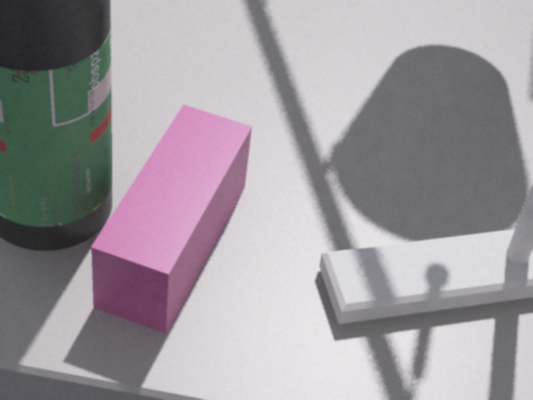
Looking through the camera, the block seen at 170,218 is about 419mm away.
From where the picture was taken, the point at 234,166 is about 449mm away.
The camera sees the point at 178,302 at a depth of 431mm.
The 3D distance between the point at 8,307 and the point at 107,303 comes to 39mm.
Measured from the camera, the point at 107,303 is 427mm away.
